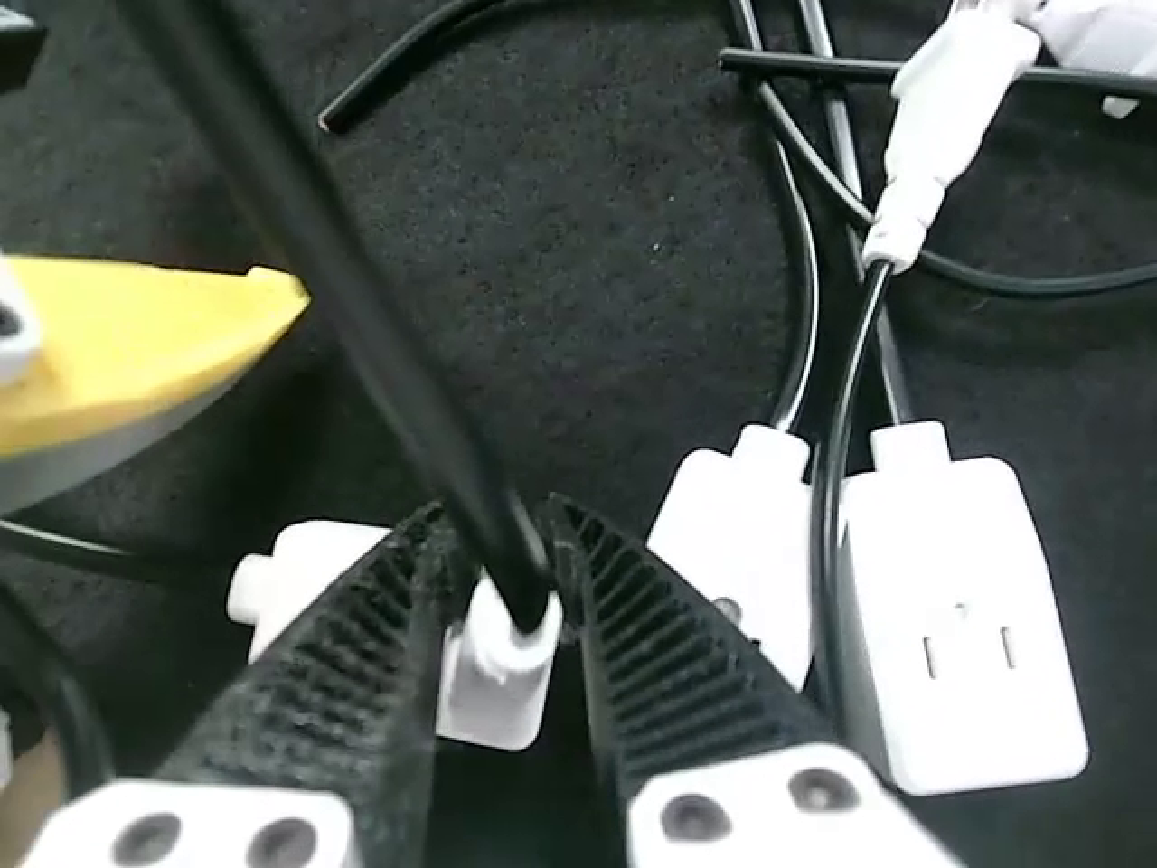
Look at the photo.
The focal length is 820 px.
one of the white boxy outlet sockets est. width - 34 mm
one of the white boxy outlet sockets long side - 59 mm
